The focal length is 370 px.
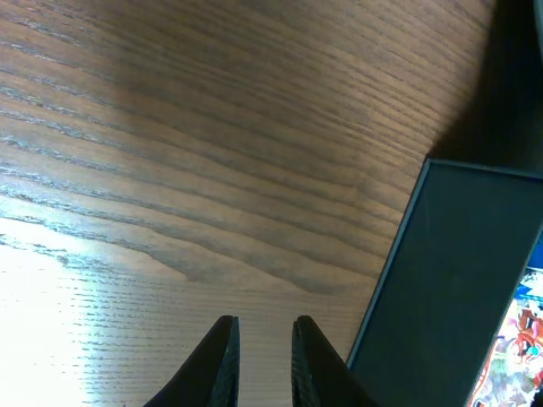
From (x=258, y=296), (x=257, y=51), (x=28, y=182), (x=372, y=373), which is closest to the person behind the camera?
(x=28, y=182)

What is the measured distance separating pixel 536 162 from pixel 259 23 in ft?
0.832

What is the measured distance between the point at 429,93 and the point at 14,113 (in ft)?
0.744

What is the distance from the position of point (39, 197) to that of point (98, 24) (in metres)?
0.079

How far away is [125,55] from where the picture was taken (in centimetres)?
16.1

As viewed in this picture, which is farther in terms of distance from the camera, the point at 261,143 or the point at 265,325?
the point at 265,325

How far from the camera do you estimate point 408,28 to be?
218 mm

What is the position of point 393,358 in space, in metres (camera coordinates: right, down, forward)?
(0.077, 0.098, 0.232)

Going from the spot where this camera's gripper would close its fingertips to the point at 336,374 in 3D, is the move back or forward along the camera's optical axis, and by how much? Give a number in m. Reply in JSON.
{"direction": "back", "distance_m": 0.031}

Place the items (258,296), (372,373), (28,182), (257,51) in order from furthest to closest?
1. (372,373)
2. (258,296)
3. (257,51)
4. (28,182)

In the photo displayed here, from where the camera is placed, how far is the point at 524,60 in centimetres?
26.4

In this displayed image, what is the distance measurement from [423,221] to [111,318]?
19.4 cm

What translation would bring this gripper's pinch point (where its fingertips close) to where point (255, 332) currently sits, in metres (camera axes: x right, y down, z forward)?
(-0.007, 0.045, 0.128)

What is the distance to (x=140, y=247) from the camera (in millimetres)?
183

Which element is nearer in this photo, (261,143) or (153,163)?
(153,163)

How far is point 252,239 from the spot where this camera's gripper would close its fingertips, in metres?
0.113

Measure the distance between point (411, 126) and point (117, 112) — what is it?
174 mm

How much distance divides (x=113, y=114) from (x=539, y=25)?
0.227m

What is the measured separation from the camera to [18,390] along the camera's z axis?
0.571 feet

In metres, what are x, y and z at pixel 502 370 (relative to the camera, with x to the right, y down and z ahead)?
(0.152, 0.110, 0.243)

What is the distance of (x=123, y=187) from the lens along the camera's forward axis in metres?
0.173

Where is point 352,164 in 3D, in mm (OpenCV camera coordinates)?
(49, -24, 223)

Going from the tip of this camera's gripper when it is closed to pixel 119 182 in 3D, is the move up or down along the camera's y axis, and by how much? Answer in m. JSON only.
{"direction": "up", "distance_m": 0.044}

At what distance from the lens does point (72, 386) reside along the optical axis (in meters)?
0.185

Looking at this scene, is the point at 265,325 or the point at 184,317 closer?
the point at 184,317

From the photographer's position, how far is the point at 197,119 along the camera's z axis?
180mm

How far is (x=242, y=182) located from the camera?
0.646 feet
